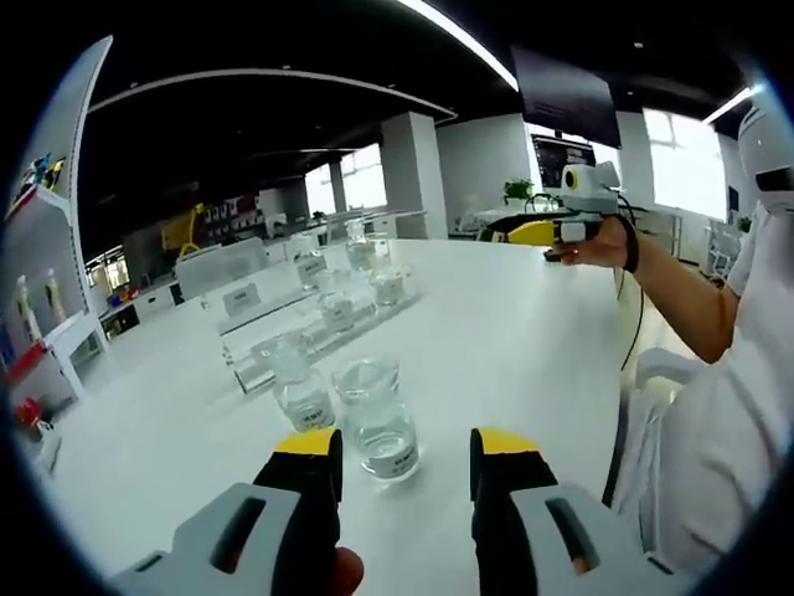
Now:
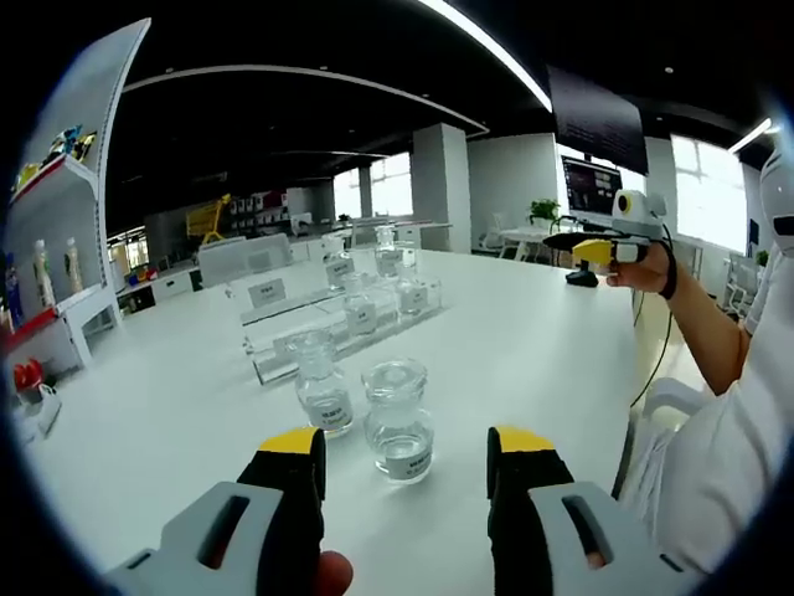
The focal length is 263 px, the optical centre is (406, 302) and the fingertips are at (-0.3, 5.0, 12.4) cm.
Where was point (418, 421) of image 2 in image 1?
[399, 416]
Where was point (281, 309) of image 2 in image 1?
[256, 315]
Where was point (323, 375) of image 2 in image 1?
[300, 378]
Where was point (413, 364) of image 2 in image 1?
[385, 359]
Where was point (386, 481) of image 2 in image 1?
[374, 480]
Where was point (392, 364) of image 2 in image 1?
[363, 362]
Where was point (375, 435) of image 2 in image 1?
[356, 435]
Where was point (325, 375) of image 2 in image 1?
[302, 378]
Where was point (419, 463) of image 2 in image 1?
[405, 460]
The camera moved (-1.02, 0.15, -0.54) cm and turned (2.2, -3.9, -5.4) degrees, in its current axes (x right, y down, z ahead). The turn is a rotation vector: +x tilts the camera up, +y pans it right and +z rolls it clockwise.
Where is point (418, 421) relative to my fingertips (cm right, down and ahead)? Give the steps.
Match in image 1: (399, 416)
Lens distortion: too large to triangulate
Estimated depth ≈ 15.1 cm
Right of the camera ≈ 0.8 cm
Down from the camera ≈ 7.4 cm
Offset = (right, down, depth) - fingertips = (0.8, 7.4, 15.1) - (-0.3, 5.0, 12.4) = (1.1, 2.4, 2.7) cm
If I closed now, would that point be between the fingertips? no
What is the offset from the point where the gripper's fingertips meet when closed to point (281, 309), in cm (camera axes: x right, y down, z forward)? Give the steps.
Match in image 1: (256, 315)
Lens distortion: too large to triangulate
Estimated depth ≈ 32.8 cm
Right of the camera ≈ -17.0 cm
Down from the camera ≈ 1.0 cm
Offset = (right, down, depth) - fingertips = (-17.0, 1.0, 32.8) - (-0.3, 5.0, 12.4) = (-16.7, -4.0, 20.4) cm
If I closed now, would that point be between the fingertips? no
